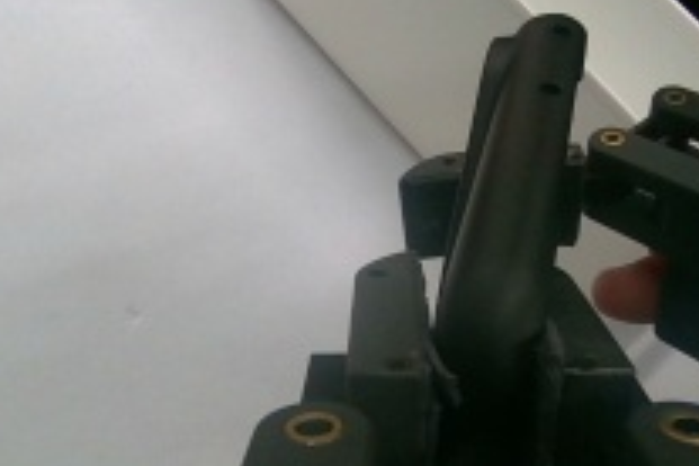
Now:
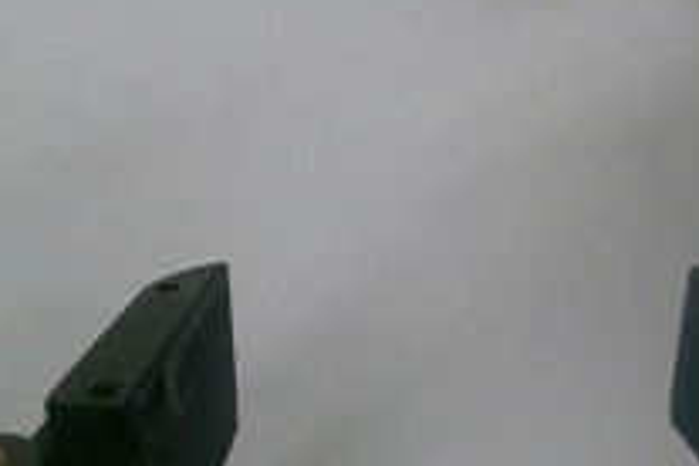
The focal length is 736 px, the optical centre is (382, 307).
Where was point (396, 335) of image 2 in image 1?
out of view
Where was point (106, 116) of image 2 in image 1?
out of view
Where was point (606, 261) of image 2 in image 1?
out of view
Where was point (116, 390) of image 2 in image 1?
on the gripper
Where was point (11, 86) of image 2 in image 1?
out of view
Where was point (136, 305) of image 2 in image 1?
on the gripper
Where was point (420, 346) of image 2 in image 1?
out of view
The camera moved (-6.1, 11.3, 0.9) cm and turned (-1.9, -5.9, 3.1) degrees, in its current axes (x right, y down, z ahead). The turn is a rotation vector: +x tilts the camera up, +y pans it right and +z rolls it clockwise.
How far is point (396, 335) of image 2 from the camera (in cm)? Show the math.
Same point in image 1: out of view, so can't triangulate
Estimated depth ≈ 17.8 cm
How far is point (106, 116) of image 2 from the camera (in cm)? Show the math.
Same point in image 1: out of view, so can't triangulate
Estimated depth ≈ 18.5 cm
